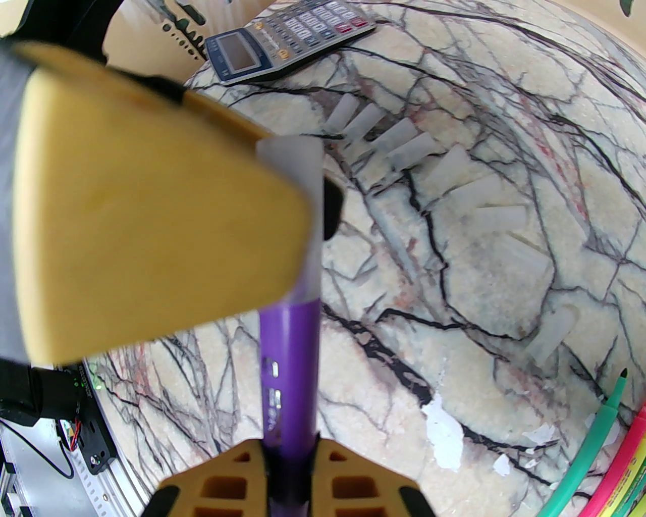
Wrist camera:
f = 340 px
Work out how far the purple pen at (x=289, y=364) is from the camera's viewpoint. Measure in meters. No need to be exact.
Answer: 0.07 meters
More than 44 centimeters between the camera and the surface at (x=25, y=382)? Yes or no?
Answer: No
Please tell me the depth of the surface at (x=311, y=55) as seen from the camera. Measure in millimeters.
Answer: 303 millimeters
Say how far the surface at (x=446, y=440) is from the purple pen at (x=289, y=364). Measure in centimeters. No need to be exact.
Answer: 15 centimeters
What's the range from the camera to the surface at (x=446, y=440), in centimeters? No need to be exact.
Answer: 16 centimeters
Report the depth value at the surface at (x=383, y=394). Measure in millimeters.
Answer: 191 millimeters
